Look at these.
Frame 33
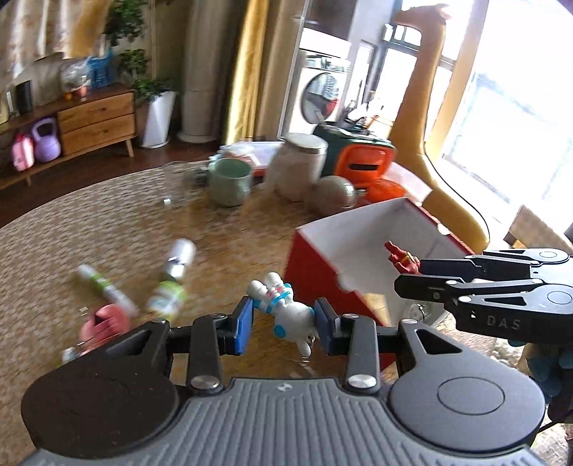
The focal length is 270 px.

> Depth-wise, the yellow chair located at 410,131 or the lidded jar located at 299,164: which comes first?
The lidded jar
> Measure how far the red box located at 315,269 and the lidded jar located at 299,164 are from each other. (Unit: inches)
10.3 in
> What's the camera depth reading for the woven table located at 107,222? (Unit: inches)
17.2 in
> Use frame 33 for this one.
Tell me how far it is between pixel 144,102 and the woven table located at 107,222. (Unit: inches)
52.8 in
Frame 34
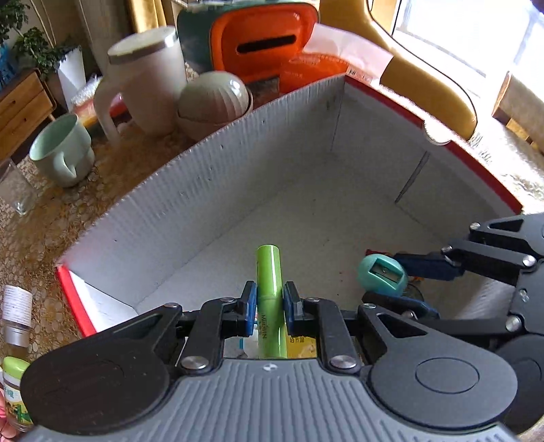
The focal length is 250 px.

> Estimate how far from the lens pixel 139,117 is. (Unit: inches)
10.8 in
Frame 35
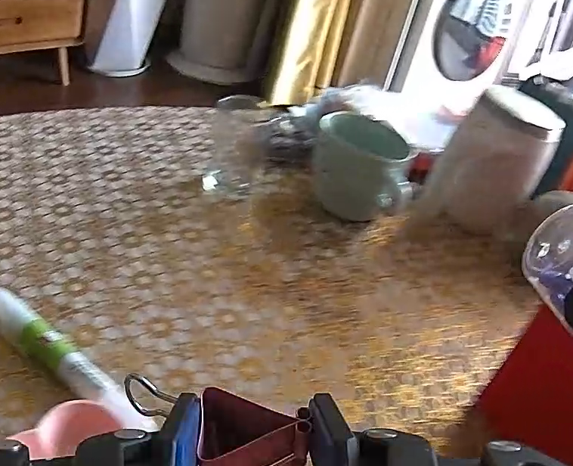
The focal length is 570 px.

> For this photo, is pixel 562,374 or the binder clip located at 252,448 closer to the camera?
The binder clip located at 252,448
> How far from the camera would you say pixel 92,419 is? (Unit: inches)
10.7 in
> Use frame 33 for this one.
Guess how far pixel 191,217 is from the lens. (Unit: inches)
19.3 in
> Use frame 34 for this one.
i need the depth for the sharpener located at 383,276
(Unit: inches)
6.2 in
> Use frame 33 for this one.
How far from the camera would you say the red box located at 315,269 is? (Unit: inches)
13.2 in
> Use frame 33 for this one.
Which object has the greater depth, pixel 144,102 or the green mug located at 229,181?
Pixel 144,102
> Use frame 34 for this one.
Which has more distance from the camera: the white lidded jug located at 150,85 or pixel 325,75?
Pixel 325,75
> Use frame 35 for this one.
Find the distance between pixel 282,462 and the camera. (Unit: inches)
5.2 in
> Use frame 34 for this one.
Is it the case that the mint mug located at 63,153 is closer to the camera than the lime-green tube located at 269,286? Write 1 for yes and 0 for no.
0
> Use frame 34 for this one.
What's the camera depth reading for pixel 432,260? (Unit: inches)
5.4 in
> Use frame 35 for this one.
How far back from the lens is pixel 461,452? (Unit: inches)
13.1 in
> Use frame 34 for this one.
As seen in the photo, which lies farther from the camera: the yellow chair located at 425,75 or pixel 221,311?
The yellow chair located at 425,75
